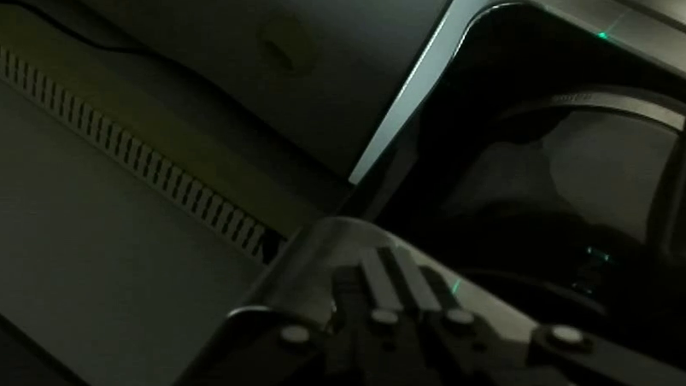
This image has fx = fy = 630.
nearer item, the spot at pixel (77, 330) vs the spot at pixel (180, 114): spot at pixel (77, 330)
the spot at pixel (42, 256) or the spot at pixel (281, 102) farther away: spot at pixel (281, 102)
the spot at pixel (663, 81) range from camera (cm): 31.2
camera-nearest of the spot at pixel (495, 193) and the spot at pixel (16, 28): spot at pixel (495, 193)
